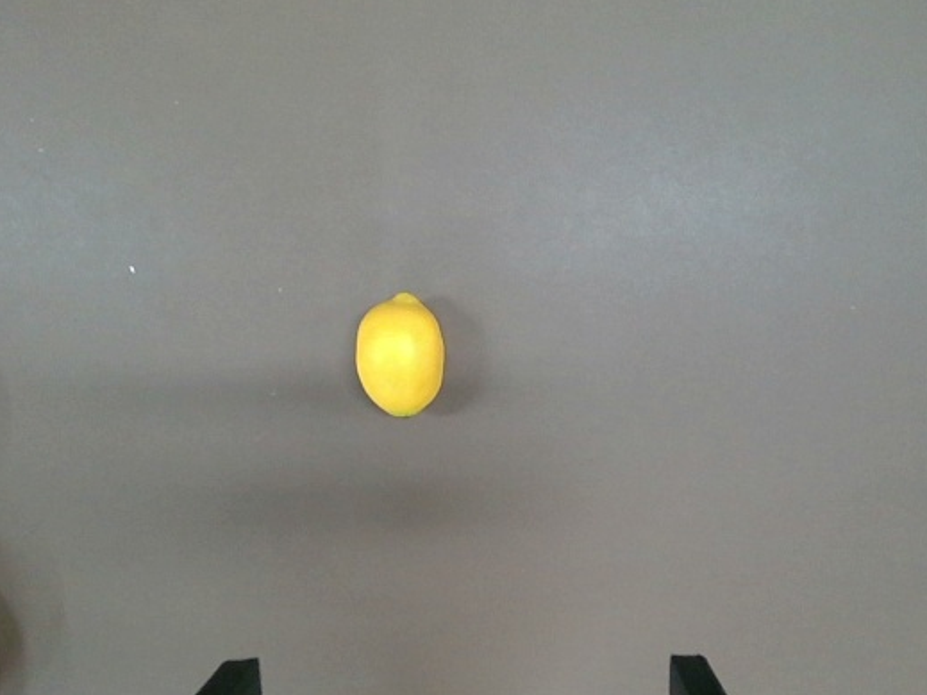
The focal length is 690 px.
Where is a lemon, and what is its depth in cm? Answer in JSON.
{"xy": [397, 334], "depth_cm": 48.7}
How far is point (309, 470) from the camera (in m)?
0.575
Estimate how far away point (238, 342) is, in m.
0.556
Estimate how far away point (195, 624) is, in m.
0.606
